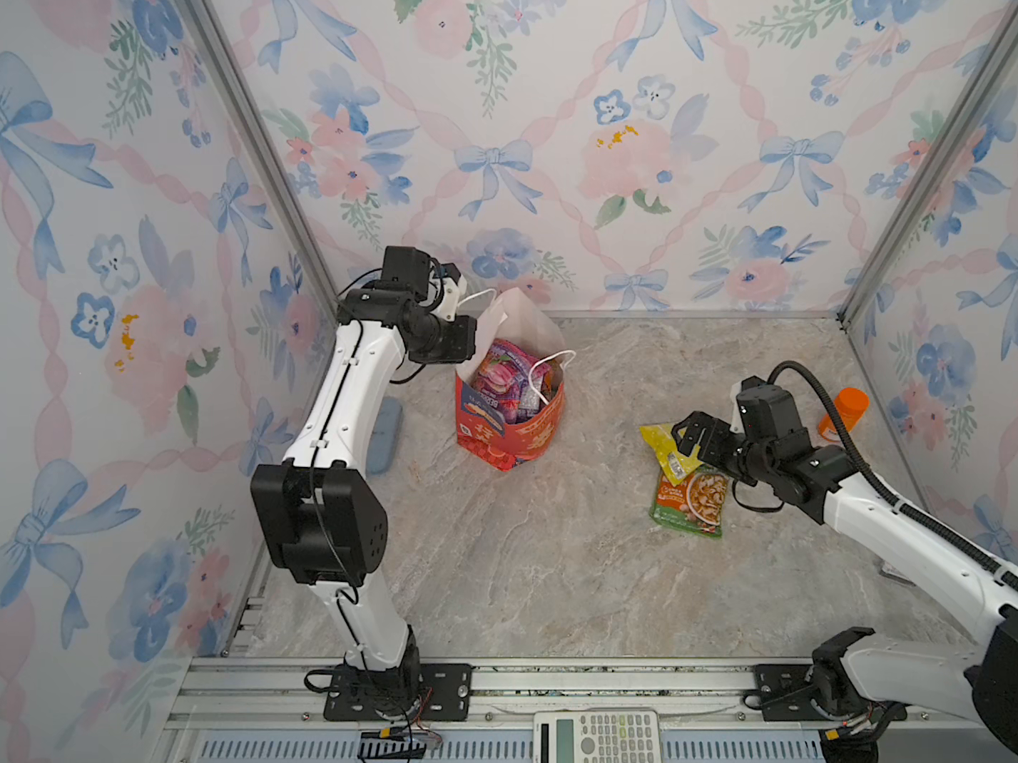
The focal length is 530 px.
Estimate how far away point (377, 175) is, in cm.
100.2
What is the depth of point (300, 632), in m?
0.809
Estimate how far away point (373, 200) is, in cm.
104.3
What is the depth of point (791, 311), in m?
1.273
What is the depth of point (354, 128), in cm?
93.2
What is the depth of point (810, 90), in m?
0.892
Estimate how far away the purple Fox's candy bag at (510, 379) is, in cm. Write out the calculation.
Physical size: about 10.1 cm
Opposite edges: (496, 406), (523, 352)
Size in the image = sqrt((523 - 496)^2 + (406 - 352)^2) = 60 px
Depth = focal length * physical size / size in the image = 530 * 10.1 / 60 = 89.2 cm
